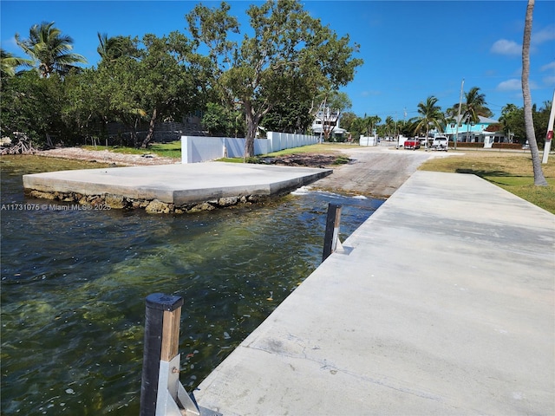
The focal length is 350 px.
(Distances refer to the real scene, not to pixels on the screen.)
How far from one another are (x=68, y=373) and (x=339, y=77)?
68.9ft

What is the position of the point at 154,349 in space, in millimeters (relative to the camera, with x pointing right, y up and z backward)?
(-683, -789, -1966)

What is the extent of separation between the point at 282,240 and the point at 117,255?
10.9ft

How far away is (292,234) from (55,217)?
6.02 metres

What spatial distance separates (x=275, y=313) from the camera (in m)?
3.23

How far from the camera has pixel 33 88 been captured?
1041 inches

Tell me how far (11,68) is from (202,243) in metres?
36.0

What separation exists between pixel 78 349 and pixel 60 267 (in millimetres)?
2657

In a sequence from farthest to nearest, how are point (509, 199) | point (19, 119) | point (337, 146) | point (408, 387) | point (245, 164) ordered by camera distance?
point (337, 146) > point (19, 119) > point (245, 164) > point (509, 199) > point (408, 387)

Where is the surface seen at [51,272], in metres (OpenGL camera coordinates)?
(-3.61, -1.03, -5.65)

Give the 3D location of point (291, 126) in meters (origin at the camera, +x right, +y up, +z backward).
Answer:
(2.18, 12.37, -53.91)

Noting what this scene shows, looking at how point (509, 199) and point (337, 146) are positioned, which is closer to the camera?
point (509, 199)

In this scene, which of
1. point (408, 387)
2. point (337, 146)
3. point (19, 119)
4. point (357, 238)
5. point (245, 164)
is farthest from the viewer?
point (337, 146)

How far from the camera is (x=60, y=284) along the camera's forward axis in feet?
17.2

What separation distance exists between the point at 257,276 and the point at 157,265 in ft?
5.84

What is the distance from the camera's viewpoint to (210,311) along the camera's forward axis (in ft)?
14.9

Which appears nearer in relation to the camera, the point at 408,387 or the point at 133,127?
the point at 408,387

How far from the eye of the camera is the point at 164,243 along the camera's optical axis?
7324 mm

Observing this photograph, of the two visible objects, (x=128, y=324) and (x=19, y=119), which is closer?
(x=128, y=324)

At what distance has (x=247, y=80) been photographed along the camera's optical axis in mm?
20531

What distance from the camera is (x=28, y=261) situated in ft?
20.0

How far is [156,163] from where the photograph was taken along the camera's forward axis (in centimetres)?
2147

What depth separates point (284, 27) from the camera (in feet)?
68.3
